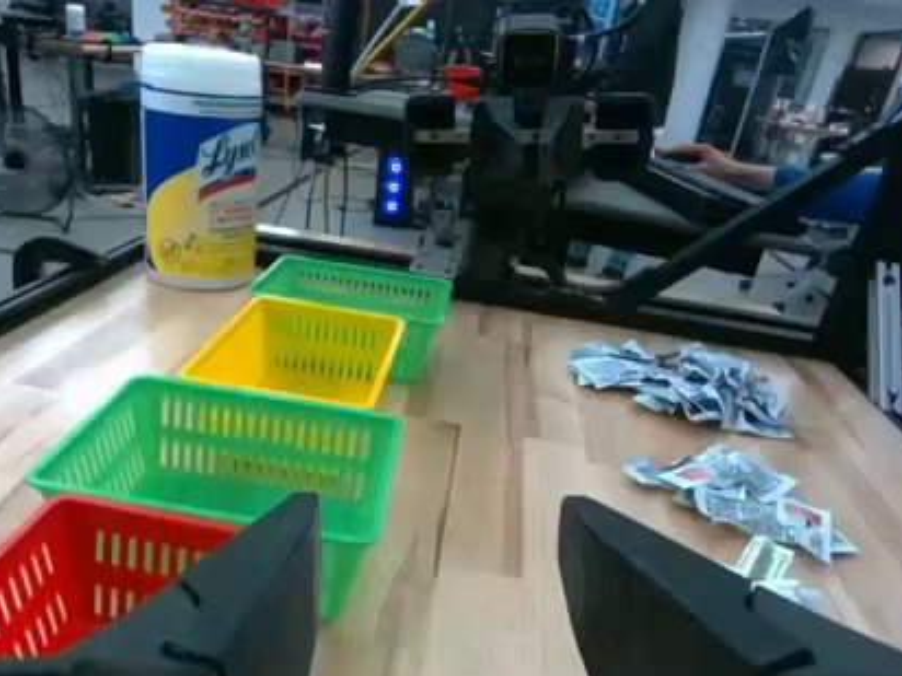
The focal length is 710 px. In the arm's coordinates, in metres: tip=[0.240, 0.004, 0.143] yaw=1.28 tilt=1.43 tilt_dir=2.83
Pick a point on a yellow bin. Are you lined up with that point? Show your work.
Yellow bin: at (309, 351)
Spot straight below the gripper: below the picture
Error right in the picture ~ -0.046 m
Error up in the picture ~ 0.367 m
Picture right, in the arm's axes = (cos(yaw), sin(yaw)) = (cos(1.28), sin(1.28)) = (0.287, 0.958)
Picture up, in the arm's axes = (-sin(yaw), cos(yaw)) = (-0.958, 0.287)
Move = error right * picture right + error up * picture up = -0.046 * (0.287, 0.958) + 0.367 * (-0.958, 0.287) = (-0.365, 0.061) m
New position = tip + move = (0.240, 0.004) + (-0.365, 0.061) = (-0.125, 0.065) m
Distance to move = sqrt((-0.365)**2 + 0.061**2) = 0.370 m
Lined up (within 0.02 m)? 0.370 >= 0.02, so no
